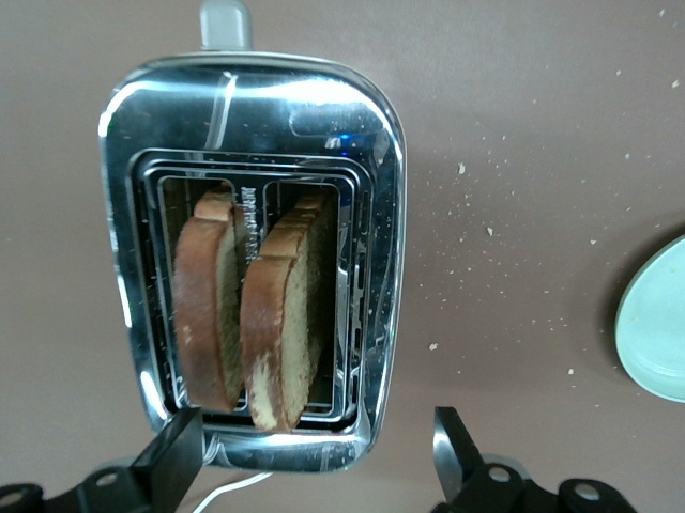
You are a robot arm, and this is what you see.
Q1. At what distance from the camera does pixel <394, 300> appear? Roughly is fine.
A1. 22 centimetres

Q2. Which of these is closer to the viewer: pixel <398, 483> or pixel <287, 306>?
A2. Pixel <287, 306>

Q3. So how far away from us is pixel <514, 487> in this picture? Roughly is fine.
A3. 10 centimetres

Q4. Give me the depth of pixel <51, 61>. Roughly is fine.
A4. 35 centimetres

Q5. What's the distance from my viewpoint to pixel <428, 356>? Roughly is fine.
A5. 44 centimetres

